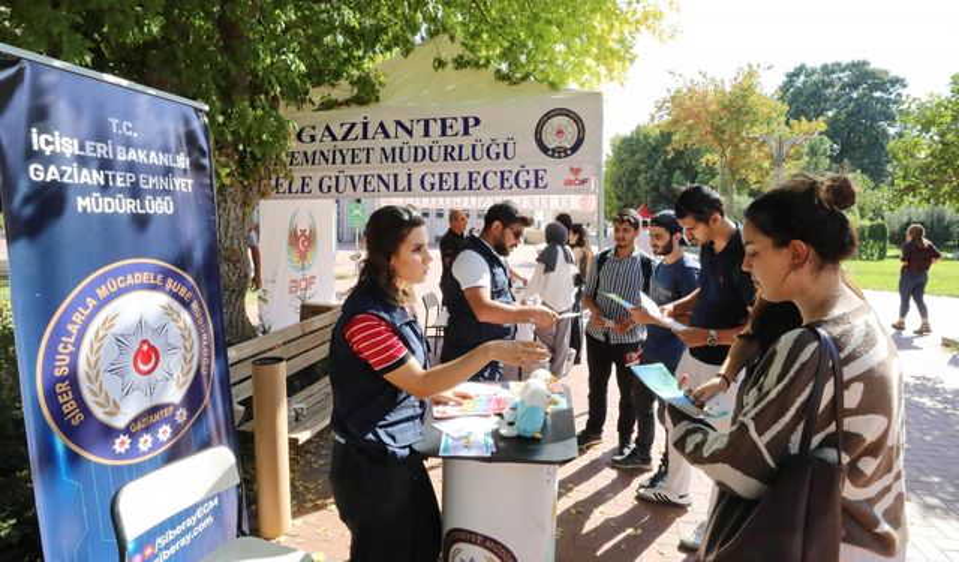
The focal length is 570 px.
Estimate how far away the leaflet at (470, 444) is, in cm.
216.4
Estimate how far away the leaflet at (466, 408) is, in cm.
258.4
